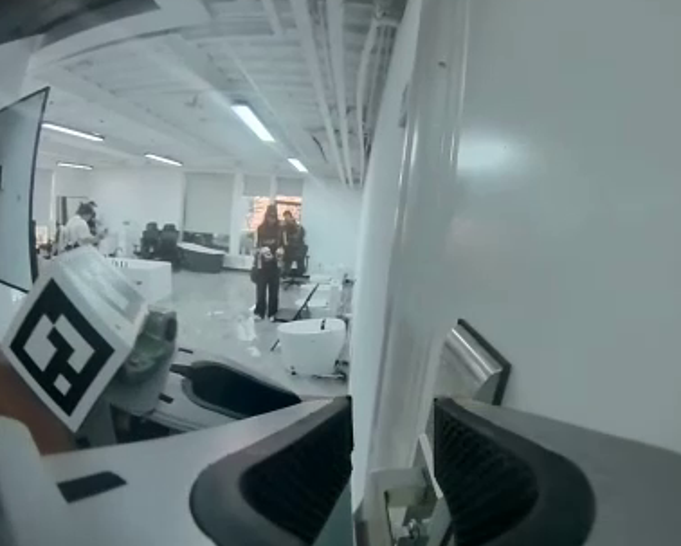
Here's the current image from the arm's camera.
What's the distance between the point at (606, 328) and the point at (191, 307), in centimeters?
about 450.5 centimeters

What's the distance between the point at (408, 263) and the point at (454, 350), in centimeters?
about 14.9 centimeters

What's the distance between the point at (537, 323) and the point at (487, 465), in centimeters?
about 6.9 centimeters

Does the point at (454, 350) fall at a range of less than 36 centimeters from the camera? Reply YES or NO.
YES

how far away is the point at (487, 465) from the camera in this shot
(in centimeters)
about 6.6 centimeters

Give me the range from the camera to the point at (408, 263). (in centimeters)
about 30.9 centimeters

